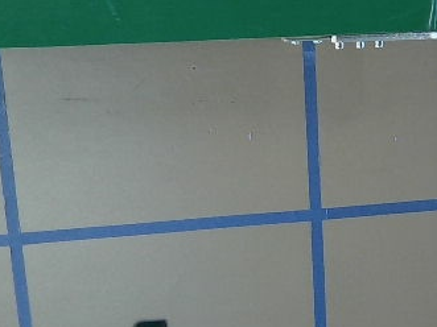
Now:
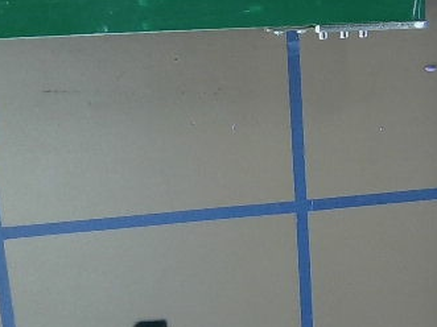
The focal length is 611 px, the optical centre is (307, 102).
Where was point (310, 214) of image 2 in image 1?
[325, 223]
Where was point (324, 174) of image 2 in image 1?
[339, 183]
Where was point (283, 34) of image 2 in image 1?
[299, 44]
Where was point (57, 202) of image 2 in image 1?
[75, 208]
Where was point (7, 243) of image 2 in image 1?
[26, 248]
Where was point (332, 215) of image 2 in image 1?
[346, 224]
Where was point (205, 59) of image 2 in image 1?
[222, 69]
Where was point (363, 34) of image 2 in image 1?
[379, 45]
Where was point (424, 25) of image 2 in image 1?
out of view
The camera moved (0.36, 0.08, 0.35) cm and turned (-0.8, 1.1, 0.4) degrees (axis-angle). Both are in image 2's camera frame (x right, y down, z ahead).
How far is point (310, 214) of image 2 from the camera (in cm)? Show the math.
Match in image 1: (325, 223)
Lens distortion: small
Corrected for the turn = (325, 223) rotated by (0.8, -1.1, -0.4) degrees = (314, 214)
Disparity in x = 314 − 310 = 4 px, too small to triangulate
Depth by eye ≈ 51.4 cm
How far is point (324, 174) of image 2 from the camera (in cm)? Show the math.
Match in image 1: (339, 183)
Lens distortion: small
Corrected for the turn = (339, 183) rotated by (0.8, -1.1, -0.4) degrees = (328, 174)
Disparity in x = 328 − 324 = 4 px, too small to triangulate
Depth by eye ≈ 50.9 cm
